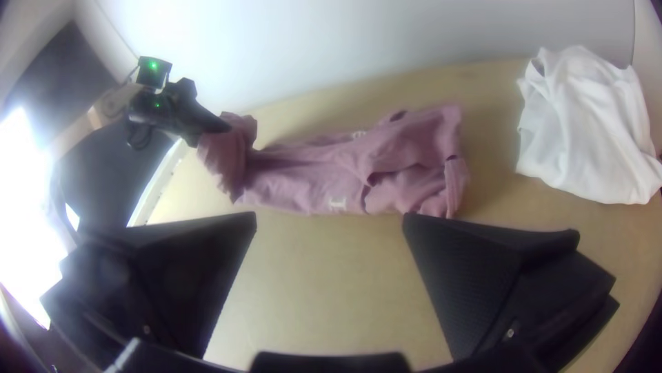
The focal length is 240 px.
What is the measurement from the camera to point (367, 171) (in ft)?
0.820

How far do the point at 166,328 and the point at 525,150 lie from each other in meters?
0.312

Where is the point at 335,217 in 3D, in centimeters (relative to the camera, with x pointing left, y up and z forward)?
(-0.5, -7.6, 29.9)

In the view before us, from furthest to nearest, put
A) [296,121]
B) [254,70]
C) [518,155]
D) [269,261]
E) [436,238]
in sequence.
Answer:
[254,70] → [296,121] → [269,261] → [518,155] → [436,238]

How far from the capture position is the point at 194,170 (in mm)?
629

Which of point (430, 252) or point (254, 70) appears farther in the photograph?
point (254, 70)

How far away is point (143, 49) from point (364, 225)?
123.9 centimetres

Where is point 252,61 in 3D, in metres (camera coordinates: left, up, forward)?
(0.248, 0.307, 0.674)

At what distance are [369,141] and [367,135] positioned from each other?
2.0 centimetres

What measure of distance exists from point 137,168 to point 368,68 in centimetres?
125.0

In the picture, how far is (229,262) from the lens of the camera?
3.18 inches

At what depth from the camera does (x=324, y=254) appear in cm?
27.2

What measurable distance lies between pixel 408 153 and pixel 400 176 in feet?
0.098

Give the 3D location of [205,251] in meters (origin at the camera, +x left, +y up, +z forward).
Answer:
(0.042, -0.030, 0.066)

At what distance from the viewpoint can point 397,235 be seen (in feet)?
0.806

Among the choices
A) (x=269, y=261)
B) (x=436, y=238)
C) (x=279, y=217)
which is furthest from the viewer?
(x=279, y=217)

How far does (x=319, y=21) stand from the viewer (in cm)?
50.6

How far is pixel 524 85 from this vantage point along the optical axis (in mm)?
252

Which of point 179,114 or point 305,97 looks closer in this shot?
point 179,114

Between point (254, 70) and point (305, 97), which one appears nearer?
point (305, 97)

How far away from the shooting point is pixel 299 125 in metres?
0.489

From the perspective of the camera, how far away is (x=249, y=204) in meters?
0.396

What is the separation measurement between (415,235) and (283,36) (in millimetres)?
623
